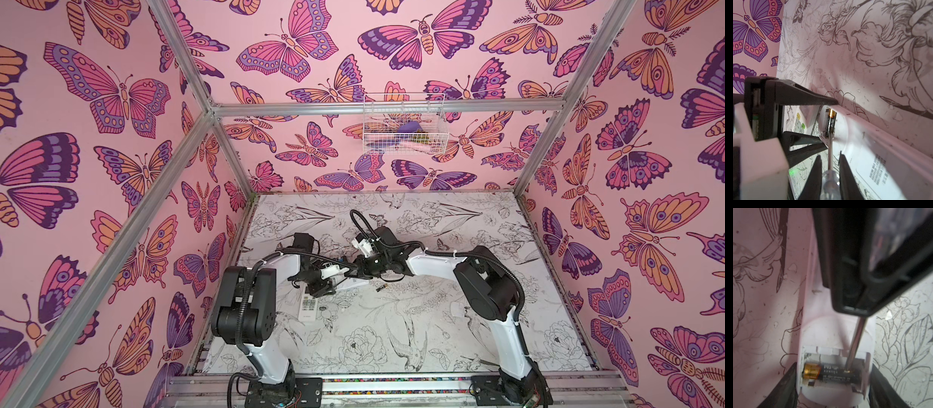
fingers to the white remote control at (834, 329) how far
Approximately 0.038 meters
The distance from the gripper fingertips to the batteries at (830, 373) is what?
Approximately 0.006 meters
